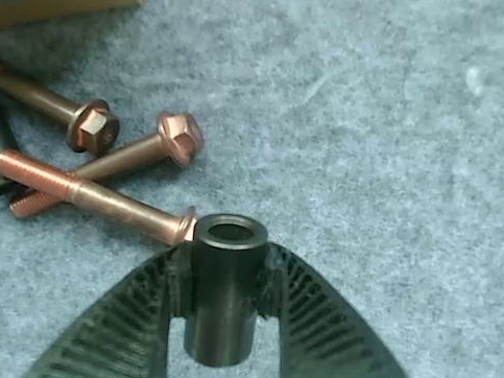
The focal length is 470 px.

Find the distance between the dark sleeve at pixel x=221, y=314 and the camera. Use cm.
11.5
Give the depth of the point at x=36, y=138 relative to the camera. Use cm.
17.6
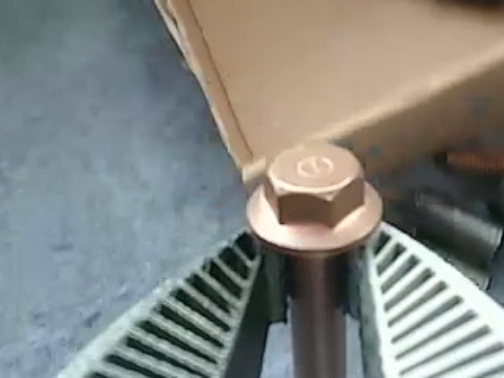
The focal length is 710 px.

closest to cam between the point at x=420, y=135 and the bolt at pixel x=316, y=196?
bolt at pixel x=316, y=196
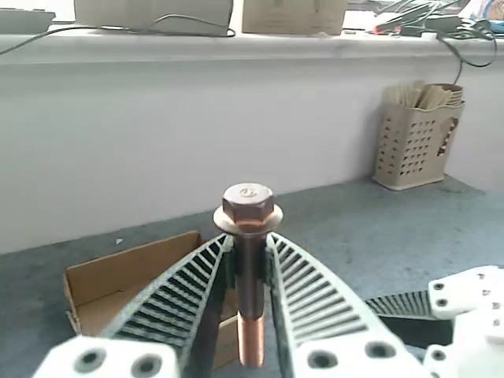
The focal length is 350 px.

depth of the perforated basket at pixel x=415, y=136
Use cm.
63.5
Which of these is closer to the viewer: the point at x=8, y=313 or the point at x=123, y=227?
point at x=8, y=313
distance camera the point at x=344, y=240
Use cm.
52.6
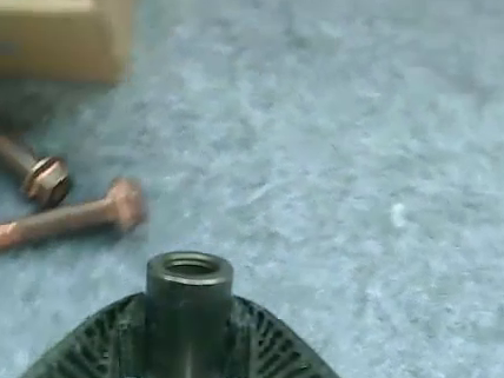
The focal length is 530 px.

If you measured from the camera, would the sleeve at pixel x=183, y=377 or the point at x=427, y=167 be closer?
sleeve at pixel x=183, y=377
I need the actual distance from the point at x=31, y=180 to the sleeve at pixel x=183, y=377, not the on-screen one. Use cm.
11.0
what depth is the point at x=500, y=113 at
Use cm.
21.7
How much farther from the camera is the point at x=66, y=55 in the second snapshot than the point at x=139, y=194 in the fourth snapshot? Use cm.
15.7
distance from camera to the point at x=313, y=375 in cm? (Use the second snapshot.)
13.0
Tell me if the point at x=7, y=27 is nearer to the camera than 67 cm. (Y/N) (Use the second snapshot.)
Y.
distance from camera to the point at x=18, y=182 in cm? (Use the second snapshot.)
32.7
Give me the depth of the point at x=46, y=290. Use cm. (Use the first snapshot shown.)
17.7
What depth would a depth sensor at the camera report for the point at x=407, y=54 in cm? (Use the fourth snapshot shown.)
21.9
